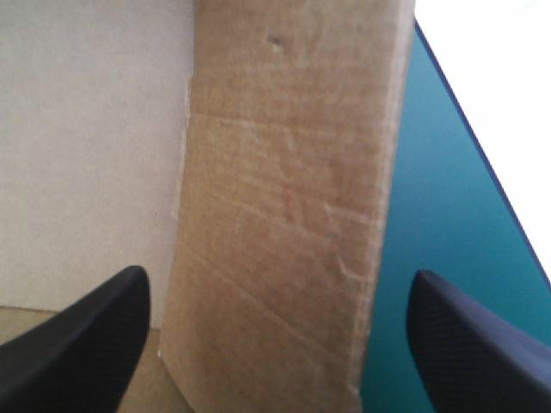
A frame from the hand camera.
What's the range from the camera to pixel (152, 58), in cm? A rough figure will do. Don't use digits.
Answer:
nineteen centimetres
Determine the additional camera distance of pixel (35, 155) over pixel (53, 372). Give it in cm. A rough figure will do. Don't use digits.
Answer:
thirteen centimetres
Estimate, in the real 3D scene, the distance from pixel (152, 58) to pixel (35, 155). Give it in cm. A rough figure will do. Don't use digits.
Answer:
seven centimetres
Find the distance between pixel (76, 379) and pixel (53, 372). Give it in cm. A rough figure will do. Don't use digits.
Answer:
one centimetre
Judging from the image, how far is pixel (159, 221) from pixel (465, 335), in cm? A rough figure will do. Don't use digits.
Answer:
fifteen centimetres
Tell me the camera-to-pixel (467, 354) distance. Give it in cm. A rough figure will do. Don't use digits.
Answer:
nine centimetres
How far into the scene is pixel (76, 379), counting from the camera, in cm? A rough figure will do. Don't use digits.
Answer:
eight centimetres
